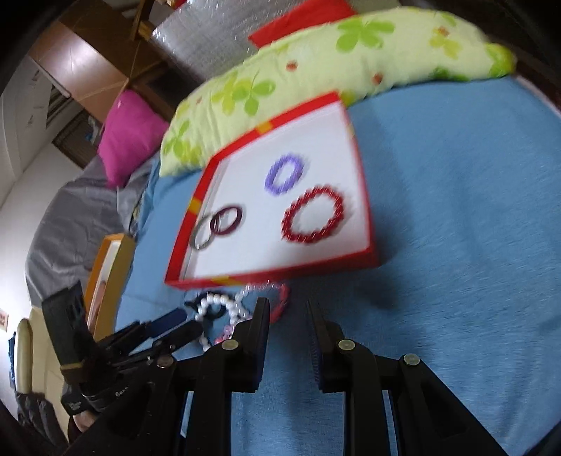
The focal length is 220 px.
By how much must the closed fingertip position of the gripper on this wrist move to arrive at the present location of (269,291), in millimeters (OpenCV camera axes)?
(-15, 4, 66)

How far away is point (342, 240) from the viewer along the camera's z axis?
174 mm

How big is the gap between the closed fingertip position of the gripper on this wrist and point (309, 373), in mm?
60

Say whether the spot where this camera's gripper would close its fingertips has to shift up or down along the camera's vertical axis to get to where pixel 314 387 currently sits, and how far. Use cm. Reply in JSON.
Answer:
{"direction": "down", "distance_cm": 6.5}

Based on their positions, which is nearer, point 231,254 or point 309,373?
point 309,373

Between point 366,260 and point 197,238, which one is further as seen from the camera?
point 197,238

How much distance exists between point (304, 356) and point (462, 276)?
0.129m

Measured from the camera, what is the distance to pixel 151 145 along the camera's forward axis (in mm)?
659

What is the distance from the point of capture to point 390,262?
5.75 inches

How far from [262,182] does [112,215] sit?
0.756 m

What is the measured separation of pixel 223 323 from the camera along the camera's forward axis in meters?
0.210

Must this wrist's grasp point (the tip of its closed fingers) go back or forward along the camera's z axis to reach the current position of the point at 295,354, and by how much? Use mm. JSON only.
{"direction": "forward", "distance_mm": 25}

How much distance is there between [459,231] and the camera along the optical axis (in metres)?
0.123

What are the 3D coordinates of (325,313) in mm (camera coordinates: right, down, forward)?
(31, 50, 156)

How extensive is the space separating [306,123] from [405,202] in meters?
0.209

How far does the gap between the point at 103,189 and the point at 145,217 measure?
0.351 m

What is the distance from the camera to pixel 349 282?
0.517 ft

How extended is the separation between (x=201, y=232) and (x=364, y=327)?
266mm

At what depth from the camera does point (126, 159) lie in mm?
643

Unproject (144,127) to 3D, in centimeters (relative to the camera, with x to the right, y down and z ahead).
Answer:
(-54.0, -46.5, 60.6)

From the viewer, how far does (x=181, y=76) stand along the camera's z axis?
2.310 feet

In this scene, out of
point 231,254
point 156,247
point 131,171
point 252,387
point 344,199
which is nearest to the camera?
point 252,387

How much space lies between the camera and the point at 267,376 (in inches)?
6.10

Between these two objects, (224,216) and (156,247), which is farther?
(156,247)

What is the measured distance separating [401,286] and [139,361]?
0.216 meters

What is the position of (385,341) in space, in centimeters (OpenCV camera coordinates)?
(6.7, 6.2, 12.3)

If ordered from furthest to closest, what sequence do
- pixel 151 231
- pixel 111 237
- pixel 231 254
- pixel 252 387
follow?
pixel 111 237 → pixel 151 231 → pixel 231 254 → pixel 252 387
